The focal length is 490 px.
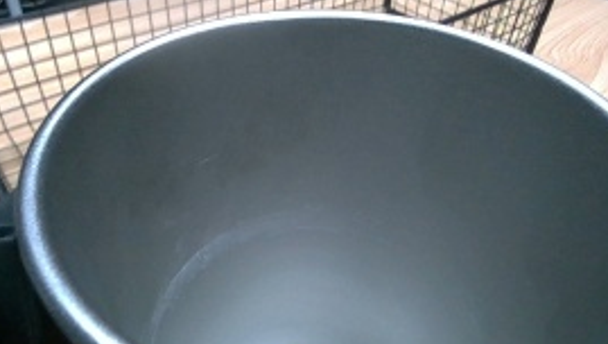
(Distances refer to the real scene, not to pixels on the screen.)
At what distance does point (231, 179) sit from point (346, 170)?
0.081 ft

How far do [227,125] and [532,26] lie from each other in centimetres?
34.8

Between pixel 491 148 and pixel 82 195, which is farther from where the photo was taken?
pixel 491 148

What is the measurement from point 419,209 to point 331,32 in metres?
0.04

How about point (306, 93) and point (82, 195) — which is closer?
point (82, 195)

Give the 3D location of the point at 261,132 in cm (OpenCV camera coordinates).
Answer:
(-0.9, -0.8, 9.9)

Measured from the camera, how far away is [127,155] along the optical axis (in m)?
0.08

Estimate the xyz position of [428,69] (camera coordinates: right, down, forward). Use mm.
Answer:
(22, -19, 90)

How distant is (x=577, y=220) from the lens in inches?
2.89

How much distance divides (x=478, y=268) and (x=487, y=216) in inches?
0.41

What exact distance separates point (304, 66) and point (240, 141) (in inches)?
0.77

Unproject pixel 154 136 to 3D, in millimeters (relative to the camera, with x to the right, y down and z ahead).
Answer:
(-26, -6, 83)

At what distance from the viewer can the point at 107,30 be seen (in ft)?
1.33

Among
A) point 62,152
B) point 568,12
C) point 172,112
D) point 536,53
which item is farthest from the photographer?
point 568,12

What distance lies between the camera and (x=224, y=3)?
0.46 meters

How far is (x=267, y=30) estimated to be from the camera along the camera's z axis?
8.7 cm

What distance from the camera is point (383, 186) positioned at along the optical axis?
10.7 centimetres

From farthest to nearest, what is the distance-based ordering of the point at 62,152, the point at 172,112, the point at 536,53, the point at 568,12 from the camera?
the point at 568,12 > the point at 536,53 > the point at 172,112 > the point at 62,152

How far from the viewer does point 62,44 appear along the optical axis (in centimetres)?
38.2

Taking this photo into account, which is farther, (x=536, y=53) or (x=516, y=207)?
(x=536, y=53)

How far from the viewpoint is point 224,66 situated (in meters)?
0.09

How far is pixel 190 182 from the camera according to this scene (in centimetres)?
9.5
